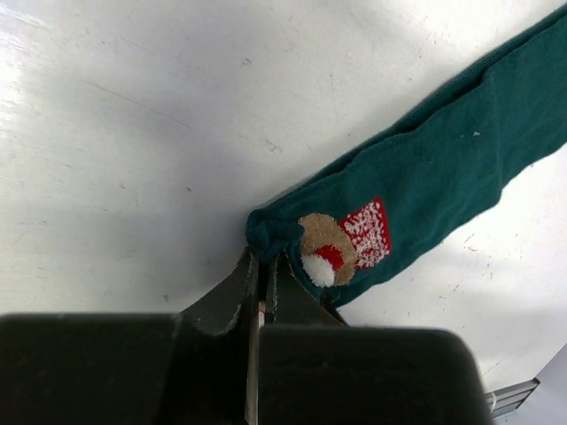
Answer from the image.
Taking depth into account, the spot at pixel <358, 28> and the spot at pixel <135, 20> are 7.5 cm apart.
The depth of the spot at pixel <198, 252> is 14.2 cm.
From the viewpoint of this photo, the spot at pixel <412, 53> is 13.9 cm away.
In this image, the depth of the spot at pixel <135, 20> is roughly 9.4 cm.
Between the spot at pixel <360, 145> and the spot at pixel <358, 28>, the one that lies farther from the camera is the spot at pixel <360, 145>.
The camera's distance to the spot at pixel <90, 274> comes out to 12.6 cm.
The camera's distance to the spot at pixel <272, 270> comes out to 11.5 cm.
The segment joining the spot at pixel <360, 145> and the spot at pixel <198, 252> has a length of 8.3 cm.
